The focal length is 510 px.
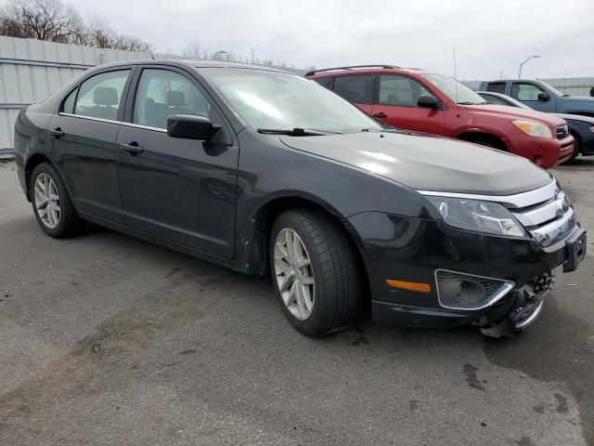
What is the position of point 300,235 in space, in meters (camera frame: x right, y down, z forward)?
(0.02, 0.07, 2.75)

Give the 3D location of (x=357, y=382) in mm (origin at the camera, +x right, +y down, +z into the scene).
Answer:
(292, 765, 2461)

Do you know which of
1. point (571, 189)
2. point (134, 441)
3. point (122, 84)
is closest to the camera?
point (134, 441)

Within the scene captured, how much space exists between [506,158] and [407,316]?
1253mm

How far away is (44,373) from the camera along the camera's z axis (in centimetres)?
253

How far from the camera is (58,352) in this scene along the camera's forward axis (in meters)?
2.72

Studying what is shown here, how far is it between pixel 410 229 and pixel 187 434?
4.34 ft

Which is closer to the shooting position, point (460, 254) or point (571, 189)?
point (460, 254)

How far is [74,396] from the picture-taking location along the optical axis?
233cm

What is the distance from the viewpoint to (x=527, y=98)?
38.0 feet

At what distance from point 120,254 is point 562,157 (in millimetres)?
6263

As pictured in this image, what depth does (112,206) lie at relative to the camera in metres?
3.95

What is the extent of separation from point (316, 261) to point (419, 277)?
1.77 feet

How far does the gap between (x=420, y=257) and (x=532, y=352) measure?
887mm

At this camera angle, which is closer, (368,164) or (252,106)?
(368,164)

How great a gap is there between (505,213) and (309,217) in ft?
3.20

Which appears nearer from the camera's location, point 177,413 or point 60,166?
point 177,413

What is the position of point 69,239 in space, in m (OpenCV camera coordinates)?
(-2.10, 0.15, 4.71)

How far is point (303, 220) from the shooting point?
108 inches

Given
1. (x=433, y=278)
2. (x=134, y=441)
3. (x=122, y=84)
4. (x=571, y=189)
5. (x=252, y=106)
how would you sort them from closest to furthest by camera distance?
(x=134, y=441) → (x=433, y=278) → (x=252, y=106) → (x=122, y=84) → (x=571, y=189)

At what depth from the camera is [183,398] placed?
91.5 inches

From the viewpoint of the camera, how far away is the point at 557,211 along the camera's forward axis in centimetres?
275

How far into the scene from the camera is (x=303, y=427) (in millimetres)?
2133
